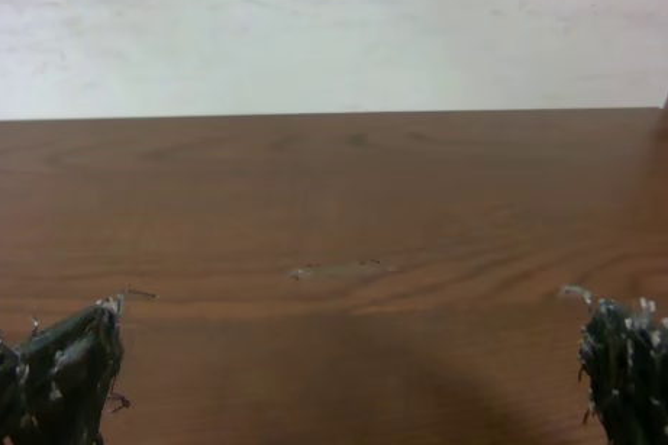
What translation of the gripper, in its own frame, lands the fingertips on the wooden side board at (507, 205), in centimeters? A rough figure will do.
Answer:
In the tool frame, the offset from the fingertips to the wooden side board at (507, 205) is 16 centimeters right, 14 centimeters down and 33 centimeters forward.
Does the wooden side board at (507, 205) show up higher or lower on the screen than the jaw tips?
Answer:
In the frame, the wooden side board at (507, 205) appears higher than the jaw tips.
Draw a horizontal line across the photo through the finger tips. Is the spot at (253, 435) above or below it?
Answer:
In the photo, the spot at (253, 435) is below the finger tips.
